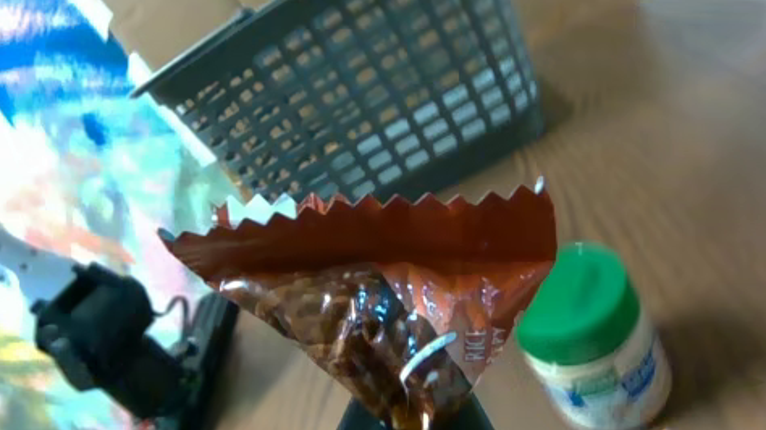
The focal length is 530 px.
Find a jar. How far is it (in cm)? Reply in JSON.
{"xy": [589, 338], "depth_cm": 24.5}
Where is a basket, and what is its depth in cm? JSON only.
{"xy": [354, 94], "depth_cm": 54.7}
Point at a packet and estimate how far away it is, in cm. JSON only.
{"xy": [395, 282], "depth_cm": 8.9}
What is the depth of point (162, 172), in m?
0.985
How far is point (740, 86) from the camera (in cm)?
47.1
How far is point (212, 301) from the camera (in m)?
0.663
